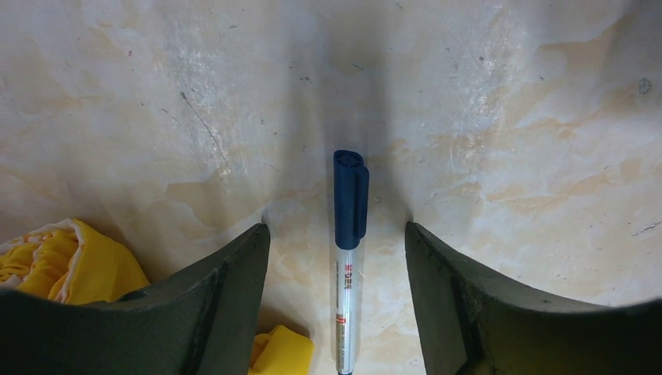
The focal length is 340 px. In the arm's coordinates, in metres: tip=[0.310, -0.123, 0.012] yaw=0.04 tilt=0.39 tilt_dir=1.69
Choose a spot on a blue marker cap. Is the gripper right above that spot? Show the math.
Blue marker cap: at (350, 171)
Going straight down, the gripper lands at: (336, 231)
Gap right in the image ≈ 0.006 m
Gap up in the image ≈ 0.034 m
Image right, in the arm's axes = (cos(yaw), sin(yaw)) = (cos(0.04), sin(0.04)) = (0.999, 0.040)
Image up, in the arm's axes = (-sin(yaw), cos(yaw)) = (-0.040, 0.999)
Move = gap right × image right + gap up × image up = 0.006 × (0.999, 0.040) + 0.034 × (-0.040, 0.999) = (0.005, 0.034) m
Goal = tip + move = (0.310, -0.123) + (0.005, 0.034) = (0.315, -0.089) m
Length of the move = √(0.005² + 0.034²) = 0.034 m
Lined up (within 0.02 m)? 0.034 ≥ 0.02, so no
